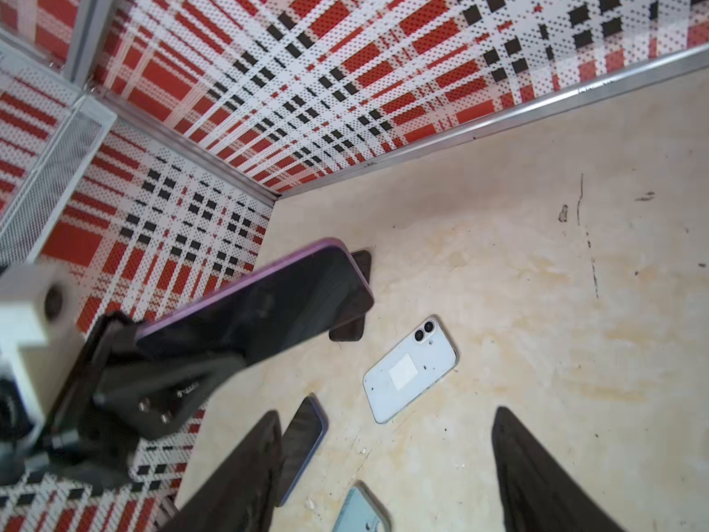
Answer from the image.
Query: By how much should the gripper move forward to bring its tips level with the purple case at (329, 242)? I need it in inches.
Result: 4.1
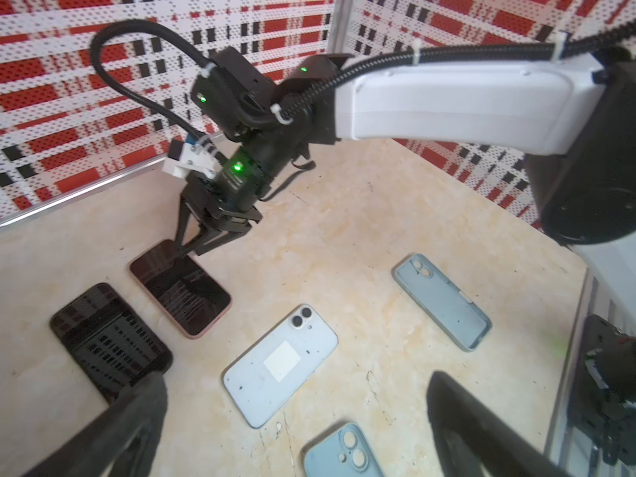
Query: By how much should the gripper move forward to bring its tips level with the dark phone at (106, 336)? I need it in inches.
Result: 7.1
